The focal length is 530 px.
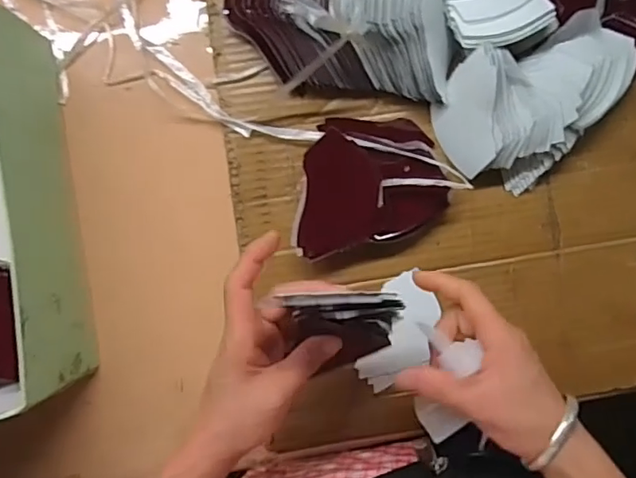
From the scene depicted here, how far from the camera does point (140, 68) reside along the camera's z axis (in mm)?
479

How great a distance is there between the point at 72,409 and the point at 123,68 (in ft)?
0.968

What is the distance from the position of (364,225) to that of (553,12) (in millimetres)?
242

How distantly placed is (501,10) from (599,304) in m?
0.282

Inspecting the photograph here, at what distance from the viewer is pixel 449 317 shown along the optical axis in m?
0.389

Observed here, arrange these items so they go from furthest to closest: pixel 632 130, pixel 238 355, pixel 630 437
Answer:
pixel 630 437 → pixel 632 130 → pixel 238 355

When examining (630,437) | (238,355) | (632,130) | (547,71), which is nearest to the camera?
(238,355)

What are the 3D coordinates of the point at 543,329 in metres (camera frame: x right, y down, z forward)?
(0.208, 0.083, 0.478)

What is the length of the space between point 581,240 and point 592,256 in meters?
0.020

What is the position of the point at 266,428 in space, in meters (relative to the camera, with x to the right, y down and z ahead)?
(-0.031, 0.120, 0.358)

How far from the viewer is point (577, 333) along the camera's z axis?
0.477 metres

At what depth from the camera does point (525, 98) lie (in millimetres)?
427

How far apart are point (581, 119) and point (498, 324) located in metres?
0.209

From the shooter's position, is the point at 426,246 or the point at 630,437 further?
the point at 630,437

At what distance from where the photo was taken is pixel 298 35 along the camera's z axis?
1.450ft

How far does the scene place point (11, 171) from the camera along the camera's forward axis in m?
0.370

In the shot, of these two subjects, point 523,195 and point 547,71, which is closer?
point 547,71

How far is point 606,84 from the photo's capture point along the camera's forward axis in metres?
0.429

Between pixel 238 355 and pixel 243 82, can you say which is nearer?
pixel 238 355

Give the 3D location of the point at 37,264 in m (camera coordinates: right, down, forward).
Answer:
(-0.192, 0.016, 0.394)

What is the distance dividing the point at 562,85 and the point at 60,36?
44.3 cm

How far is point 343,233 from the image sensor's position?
0.449 m

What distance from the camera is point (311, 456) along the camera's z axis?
0.480 m
